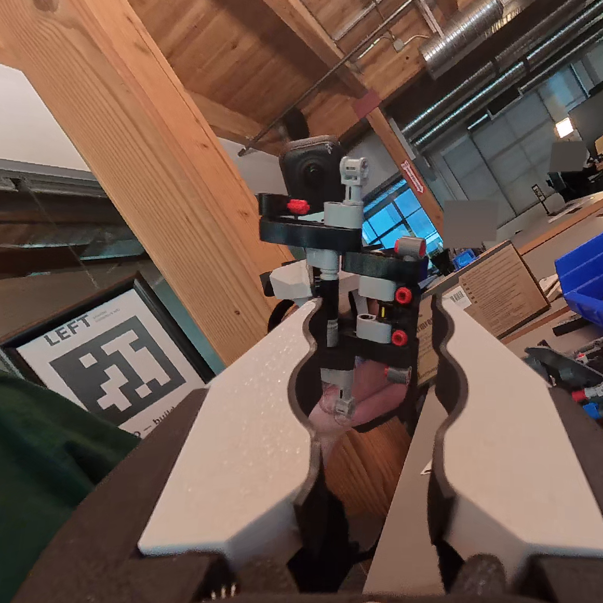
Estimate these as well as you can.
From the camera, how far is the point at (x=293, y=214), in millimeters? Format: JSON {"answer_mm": 162}
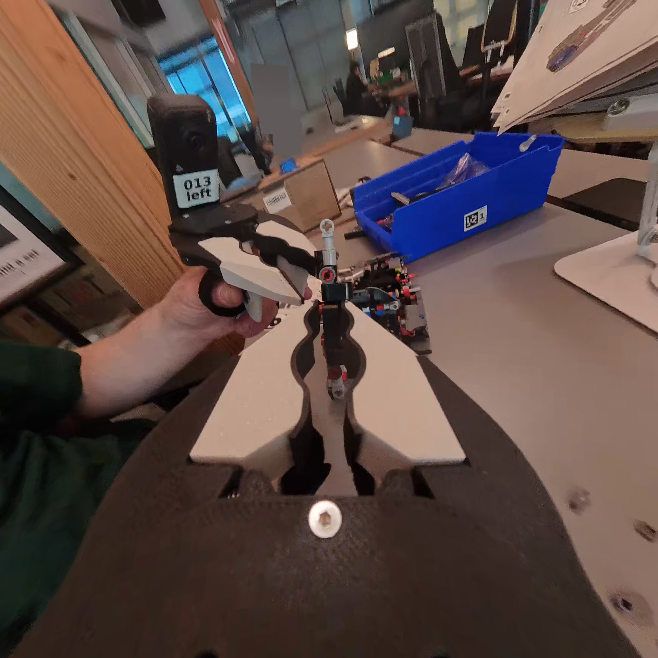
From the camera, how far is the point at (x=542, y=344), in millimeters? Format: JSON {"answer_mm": 297}
